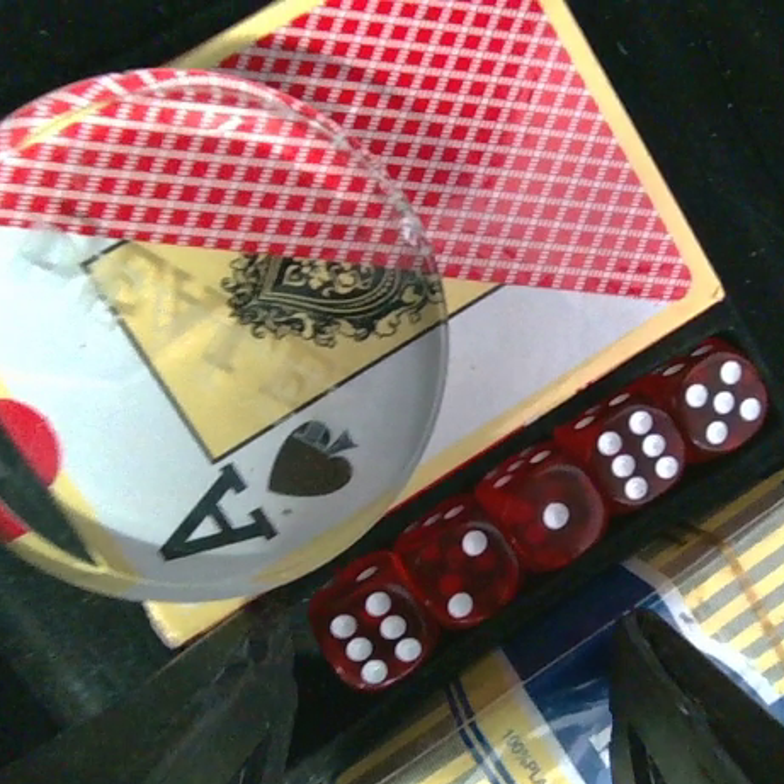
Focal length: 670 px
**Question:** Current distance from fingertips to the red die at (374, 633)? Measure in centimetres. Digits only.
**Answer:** 1.3

